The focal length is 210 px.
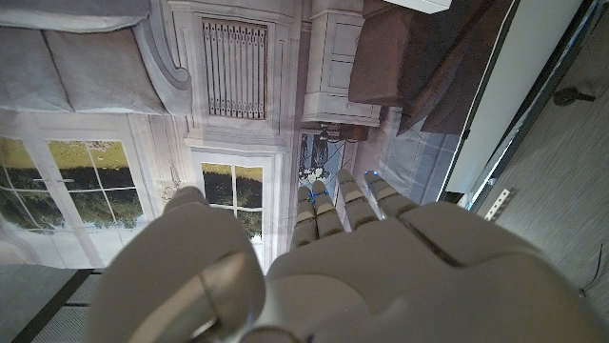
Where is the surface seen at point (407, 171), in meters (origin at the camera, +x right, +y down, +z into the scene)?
(0.333, -0.019, 0.658)

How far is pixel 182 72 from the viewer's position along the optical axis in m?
0.488

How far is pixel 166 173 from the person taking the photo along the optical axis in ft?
1.950

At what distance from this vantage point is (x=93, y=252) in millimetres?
660

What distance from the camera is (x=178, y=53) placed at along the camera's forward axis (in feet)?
1.548

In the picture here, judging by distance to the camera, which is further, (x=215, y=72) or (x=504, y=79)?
(x=504, y=79)

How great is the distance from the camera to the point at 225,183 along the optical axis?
1.986ft

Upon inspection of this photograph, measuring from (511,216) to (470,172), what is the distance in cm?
37.0

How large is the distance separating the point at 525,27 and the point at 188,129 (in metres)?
1.814

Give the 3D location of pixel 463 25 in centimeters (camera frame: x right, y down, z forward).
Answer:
(37.7, -32.3, 48.9)

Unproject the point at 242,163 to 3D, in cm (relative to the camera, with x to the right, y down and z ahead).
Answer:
(-16.1, -3.6, 58.2)

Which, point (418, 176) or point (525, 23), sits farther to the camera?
point (525, 23)

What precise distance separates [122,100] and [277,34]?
1.290 ft

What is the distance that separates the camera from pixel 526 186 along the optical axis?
54.93 inches

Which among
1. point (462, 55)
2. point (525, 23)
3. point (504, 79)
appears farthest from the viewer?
point (504, 79)

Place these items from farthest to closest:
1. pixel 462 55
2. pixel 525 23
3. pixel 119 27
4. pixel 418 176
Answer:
1. pixel 525 23
2. pixel 418 176
3. pixel 462 55
4. pixel 119 27

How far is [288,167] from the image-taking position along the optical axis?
1.997 ft

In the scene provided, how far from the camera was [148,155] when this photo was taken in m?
0.569

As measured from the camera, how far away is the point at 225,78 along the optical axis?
1.626 feet

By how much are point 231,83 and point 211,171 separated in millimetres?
227

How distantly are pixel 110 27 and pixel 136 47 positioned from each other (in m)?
0.050

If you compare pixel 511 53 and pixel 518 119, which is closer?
pixel 511 53

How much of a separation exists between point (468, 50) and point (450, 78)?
0.062 metres
